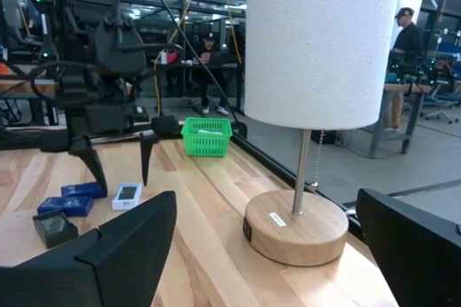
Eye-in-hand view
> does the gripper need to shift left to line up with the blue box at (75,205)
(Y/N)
Y
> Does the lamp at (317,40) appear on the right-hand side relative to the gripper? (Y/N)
Y
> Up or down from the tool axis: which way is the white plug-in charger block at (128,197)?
Move down.
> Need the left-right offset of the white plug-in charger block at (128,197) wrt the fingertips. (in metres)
It comes to 0.192 m left.
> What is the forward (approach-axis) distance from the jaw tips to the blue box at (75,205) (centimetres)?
That'd be 25.6 cm.
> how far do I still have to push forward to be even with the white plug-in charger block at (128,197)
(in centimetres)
Approximately 29.5 cm.
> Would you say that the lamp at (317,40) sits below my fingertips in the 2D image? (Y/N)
N.
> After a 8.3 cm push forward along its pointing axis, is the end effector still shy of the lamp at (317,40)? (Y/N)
Y
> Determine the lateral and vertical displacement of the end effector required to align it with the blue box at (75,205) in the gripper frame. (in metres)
Shift 0.251 m left and 0.147 m down.
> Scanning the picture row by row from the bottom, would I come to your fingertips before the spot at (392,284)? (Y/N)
N.
